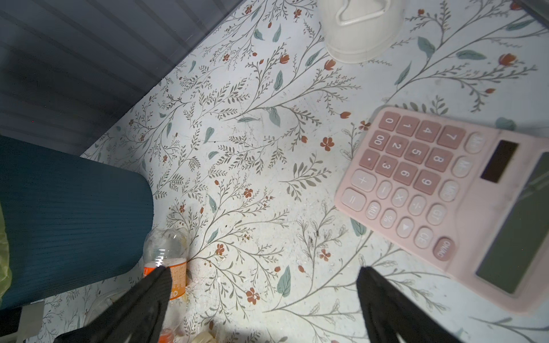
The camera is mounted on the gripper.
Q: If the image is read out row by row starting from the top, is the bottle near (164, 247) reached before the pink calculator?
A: no
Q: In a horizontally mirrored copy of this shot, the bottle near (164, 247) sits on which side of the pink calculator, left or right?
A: right
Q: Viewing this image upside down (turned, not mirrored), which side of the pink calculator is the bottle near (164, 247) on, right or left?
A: right
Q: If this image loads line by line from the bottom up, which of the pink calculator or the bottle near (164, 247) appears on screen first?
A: the bottle
